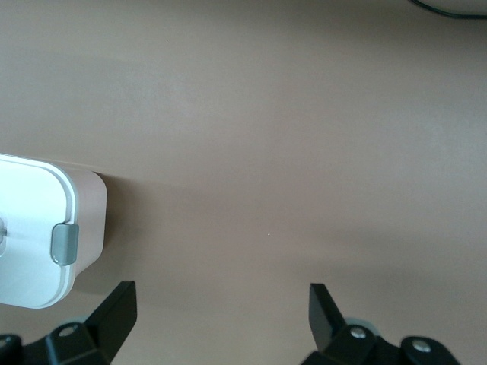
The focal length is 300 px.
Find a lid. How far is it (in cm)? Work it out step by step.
Location: (38, 193)
Edges: (39, 161), (39, 307)
Size in pixels = 307 - 161 = 146 px
Actual size: about 23.8 cm
Distance from the camera = focal length * actual size / size in pixels = 300 * 23.8 / 146 = 48.9 cm
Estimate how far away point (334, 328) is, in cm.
11.6
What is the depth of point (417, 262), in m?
0.556
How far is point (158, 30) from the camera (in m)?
0.551
